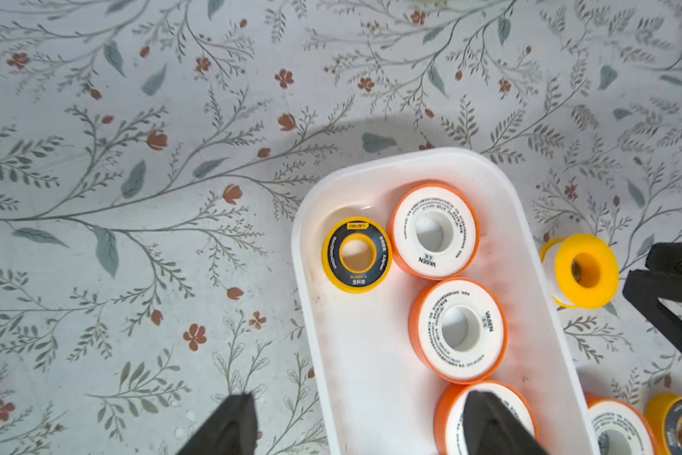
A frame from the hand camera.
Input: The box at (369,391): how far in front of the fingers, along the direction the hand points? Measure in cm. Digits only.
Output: 11.9
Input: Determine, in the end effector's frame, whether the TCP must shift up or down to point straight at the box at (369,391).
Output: down
